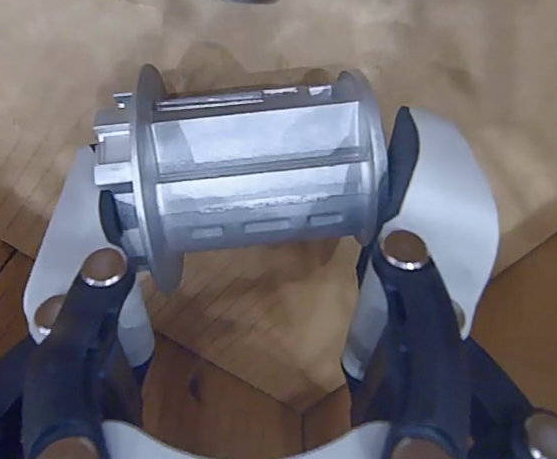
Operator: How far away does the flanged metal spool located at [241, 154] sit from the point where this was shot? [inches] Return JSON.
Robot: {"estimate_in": 4.1}
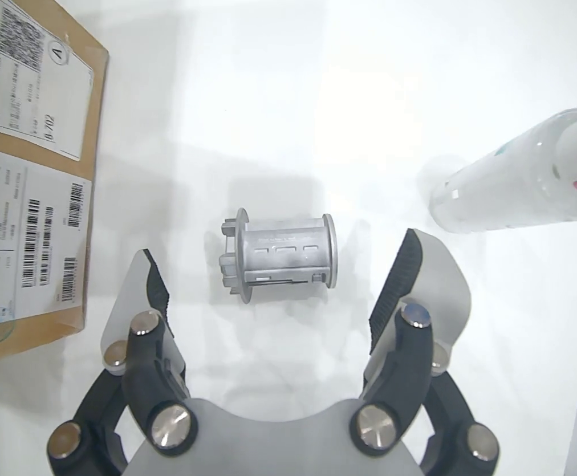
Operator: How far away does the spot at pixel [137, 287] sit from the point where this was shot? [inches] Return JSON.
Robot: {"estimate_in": 3.8}
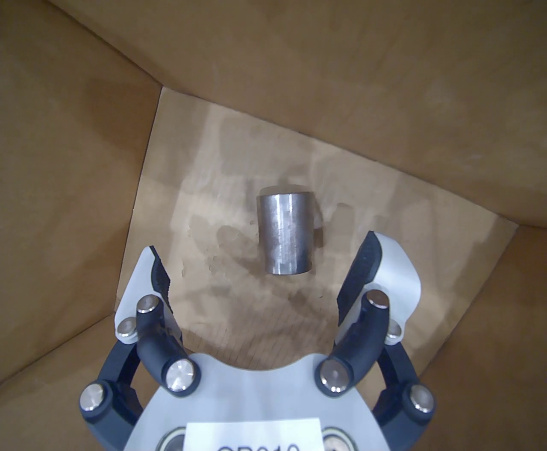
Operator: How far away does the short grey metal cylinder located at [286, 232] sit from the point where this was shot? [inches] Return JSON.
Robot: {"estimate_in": 5.2}
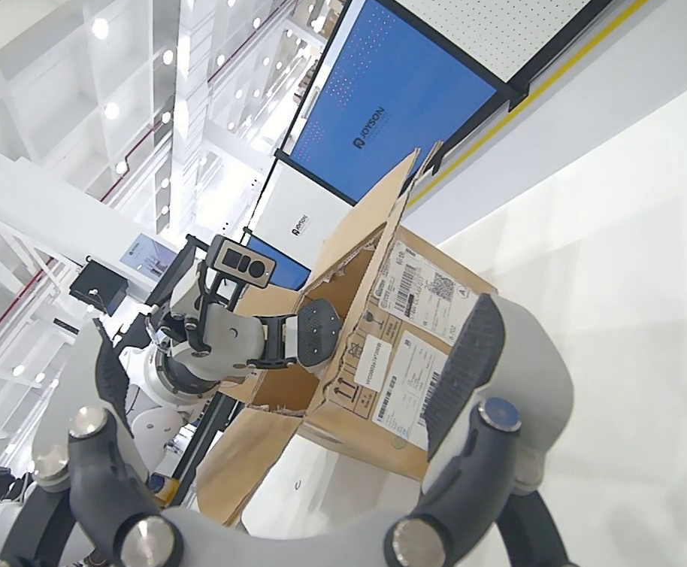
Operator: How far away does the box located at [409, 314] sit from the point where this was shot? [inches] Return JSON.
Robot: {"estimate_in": 15.4}
